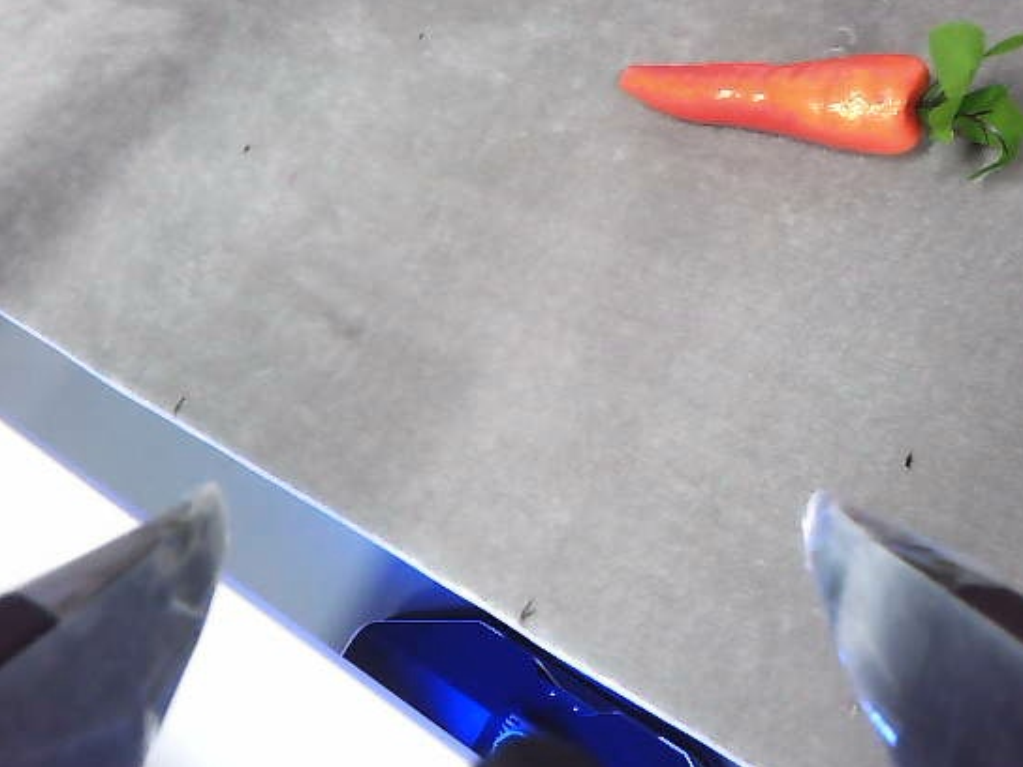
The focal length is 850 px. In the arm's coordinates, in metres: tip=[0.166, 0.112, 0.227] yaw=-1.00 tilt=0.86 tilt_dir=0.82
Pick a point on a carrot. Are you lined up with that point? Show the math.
Carrot: pixel (860, 102)
Where the gripper would land if it went straight down: (670, 665)
Gap right in the image ~ 0.097 m
Gap up in the image ~ 0.214 m
Image right, in the arm's axes = (cos(yaw), sin(yaw)) = (cos(-1.00), sin(-1.00)) = (0.540, -0.841)
Image up, in the arm's axes = (-sin(yaw), cos(yaw)) = (0.841, 0.540)
Move = gap right * image right + gap up * image up = 0.097 * (0.540, -0.841) + 0.214 * (0.841, 0.540) = (0.232, 0.034) m
Target = tip + move = (0.166, 0.112) + (0.232, 0.034) = (0.398, 0.146) m
Distance to move = sqrt(0.232**2 + 0.034**2) = 0.234 m
Lined up (within 0.02 m)? 0.234 >= 0.02, so no
